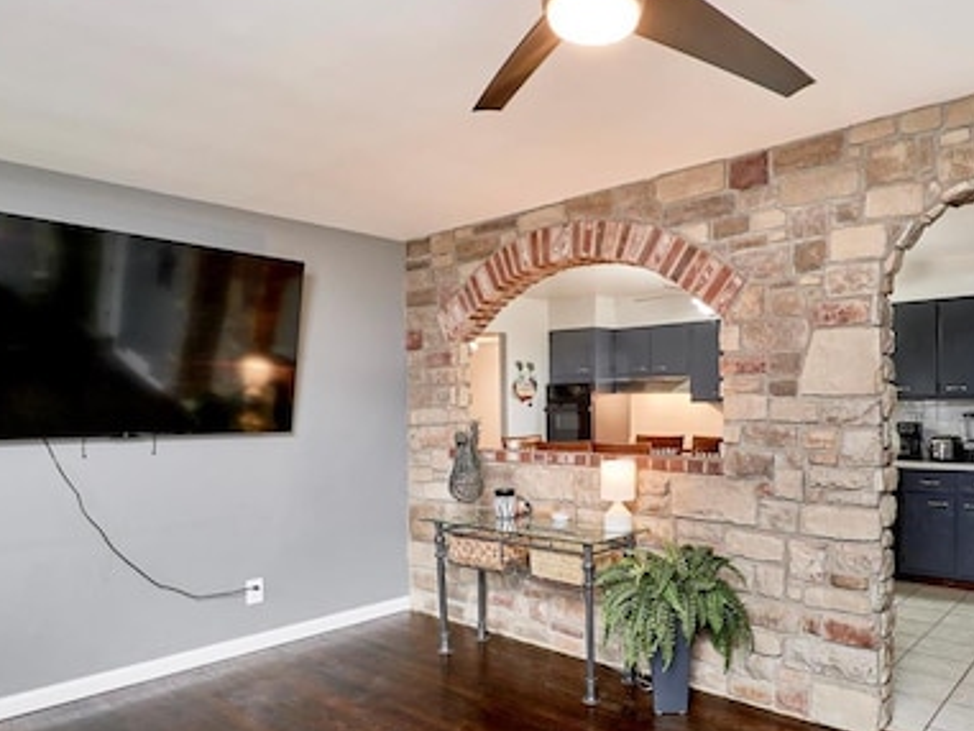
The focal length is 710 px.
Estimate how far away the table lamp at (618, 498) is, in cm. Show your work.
Opposite edges: (617, 458), (620, 537)
Physical span ≈ 38.7 cm
Apparent span = √((620 − 617)² + (537 − 458)²) = 79 px
Distance from the camera = focal length × physical span / apparent span = 710 × 38.7 / 79 = 347.8 cm
